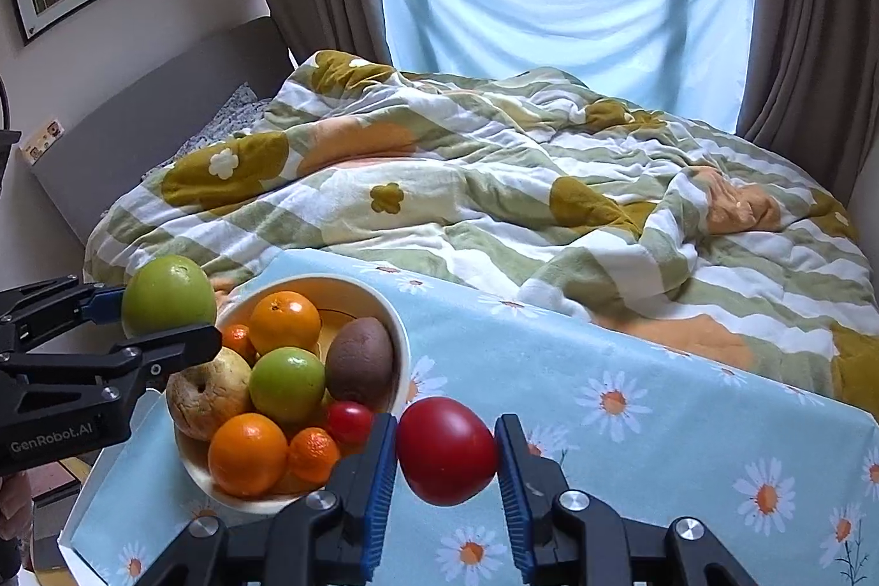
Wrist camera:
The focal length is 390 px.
Judging by the image, how wide do you think the red fruit at pixel (447, 452) is? Roughly is fine. -> 3cm
Give the depth of the red fruit at pixel (447, 452) relative to the camera. Roughly is fine. -> 11cm
Measure how far the tomato at pixel (347, 421) and the white bowl at pixel (340, 300) are from each other. Roughly is fine. -> 12cm
Farther one, the green fruit at pixel (167, 294) or the tomato at pixel (347, 421)? -> the tomato
